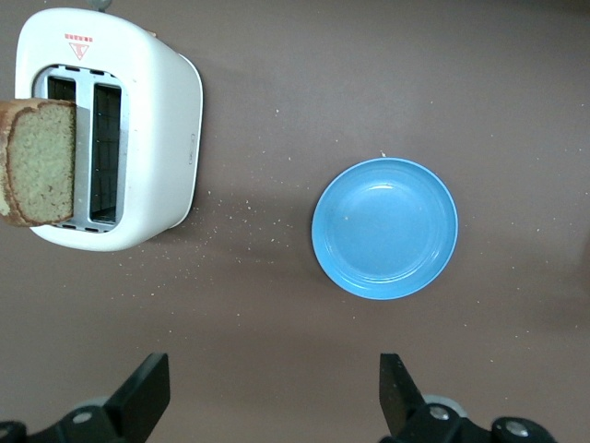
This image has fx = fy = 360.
**Question:** To centre the toaster in the shot, which way should the camera pan, left or right?
[A] right [B] left
**Answer:** [B] left

**Question:** To turn away from the blue plate at (385, 225), should the wrist camera pan left or right?
[A] left [B] right
**Answer:** [A] left

**Question:** Would someone who claims the blue plate at (385, 225) lies right of the image centre be mistaken?
[A] yes [B] no
**Answer:** [B] no

